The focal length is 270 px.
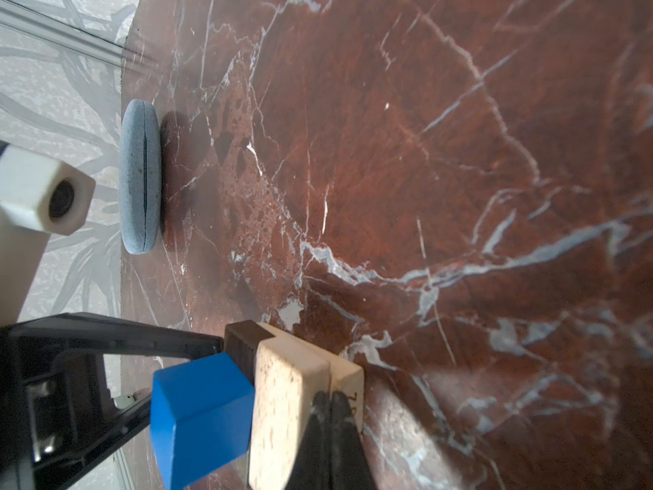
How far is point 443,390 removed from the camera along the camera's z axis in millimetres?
87

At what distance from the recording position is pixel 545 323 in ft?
0.225

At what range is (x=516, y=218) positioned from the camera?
7.3cm

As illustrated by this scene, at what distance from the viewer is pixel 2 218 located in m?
0.118

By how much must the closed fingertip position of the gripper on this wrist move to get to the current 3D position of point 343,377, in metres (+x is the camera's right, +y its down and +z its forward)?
(0.007, -0.006, 0.007)

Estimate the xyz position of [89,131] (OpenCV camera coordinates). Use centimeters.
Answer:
(-48.2, -21.7, 56.2)

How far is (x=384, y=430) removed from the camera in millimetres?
102

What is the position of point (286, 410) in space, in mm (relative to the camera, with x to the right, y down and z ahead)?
(-14, 54, 96)

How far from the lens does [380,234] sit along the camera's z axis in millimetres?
104

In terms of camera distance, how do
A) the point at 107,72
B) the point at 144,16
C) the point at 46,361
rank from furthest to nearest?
1. the point at 107,72
2. the point at 144,16
3. the point at 46,361

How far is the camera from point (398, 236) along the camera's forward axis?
0.099 meters

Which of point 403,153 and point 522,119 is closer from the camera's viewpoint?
point 522,119

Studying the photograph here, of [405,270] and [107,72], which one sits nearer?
[405,270]

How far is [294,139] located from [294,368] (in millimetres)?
102

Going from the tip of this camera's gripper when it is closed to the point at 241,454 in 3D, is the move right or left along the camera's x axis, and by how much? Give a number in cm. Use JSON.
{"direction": "left", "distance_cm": 3.3}

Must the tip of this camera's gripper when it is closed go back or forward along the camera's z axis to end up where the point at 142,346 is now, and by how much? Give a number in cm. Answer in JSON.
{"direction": "forward", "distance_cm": 3.7}

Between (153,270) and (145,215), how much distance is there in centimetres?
8.2

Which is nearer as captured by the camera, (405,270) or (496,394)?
(496,394)

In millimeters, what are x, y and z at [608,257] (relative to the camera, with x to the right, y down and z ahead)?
(62, 3, 61)

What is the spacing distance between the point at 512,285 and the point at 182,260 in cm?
27.2

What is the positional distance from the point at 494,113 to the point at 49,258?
2.416 ft

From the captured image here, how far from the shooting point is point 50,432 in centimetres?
11.2

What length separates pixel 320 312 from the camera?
0.127 metres

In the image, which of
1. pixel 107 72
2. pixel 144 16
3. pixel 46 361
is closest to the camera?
pixel 46 361

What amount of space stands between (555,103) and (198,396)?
0.455 feet

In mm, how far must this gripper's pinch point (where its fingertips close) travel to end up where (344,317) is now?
33
